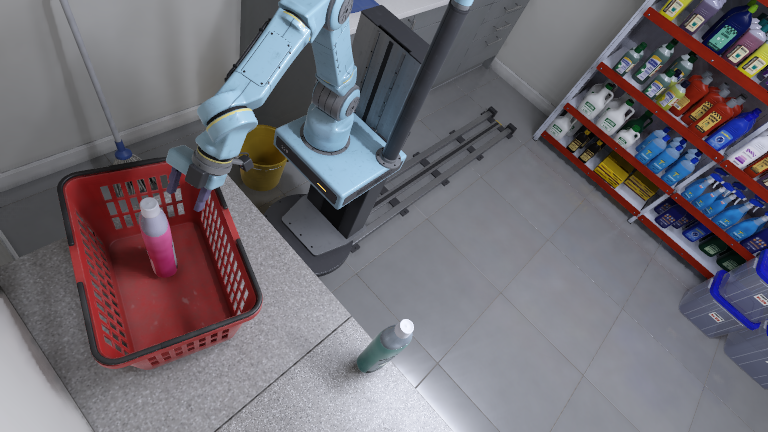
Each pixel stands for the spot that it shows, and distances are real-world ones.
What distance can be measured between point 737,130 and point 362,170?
228.3 centimetres

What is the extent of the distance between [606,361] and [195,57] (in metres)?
2.742

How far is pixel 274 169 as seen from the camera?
2.142 meters

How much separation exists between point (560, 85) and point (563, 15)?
51.3cm

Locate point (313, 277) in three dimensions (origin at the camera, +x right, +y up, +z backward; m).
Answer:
(-0.196, -0.171, -1.170)

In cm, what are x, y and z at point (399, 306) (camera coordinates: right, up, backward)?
(8.0, -46.7, -217.3)

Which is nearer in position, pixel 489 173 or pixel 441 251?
pixel 441 251

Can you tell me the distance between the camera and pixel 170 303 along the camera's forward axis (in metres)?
1.018

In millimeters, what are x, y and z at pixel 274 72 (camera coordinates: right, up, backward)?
(-195, 255, -750)

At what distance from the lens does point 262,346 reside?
1.031m

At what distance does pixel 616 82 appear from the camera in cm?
263.5

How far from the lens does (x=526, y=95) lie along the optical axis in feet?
11.749

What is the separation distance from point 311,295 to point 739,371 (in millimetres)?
2934

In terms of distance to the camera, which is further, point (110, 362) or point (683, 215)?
point (683, 215)

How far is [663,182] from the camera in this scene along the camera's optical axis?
9.071 feet

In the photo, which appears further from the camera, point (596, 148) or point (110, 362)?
point (596, 148)

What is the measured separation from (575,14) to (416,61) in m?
2.457

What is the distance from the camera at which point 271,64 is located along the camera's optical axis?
0.748m

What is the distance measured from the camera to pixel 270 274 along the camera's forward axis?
1.137 meters

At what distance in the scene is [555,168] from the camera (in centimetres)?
318.9

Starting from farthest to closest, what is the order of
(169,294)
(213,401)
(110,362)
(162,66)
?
(162,66), (169,294), (213,401), (110,362)

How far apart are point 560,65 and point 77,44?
309.6cm

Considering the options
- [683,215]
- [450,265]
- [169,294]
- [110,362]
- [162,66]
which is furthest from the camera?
[683,215]
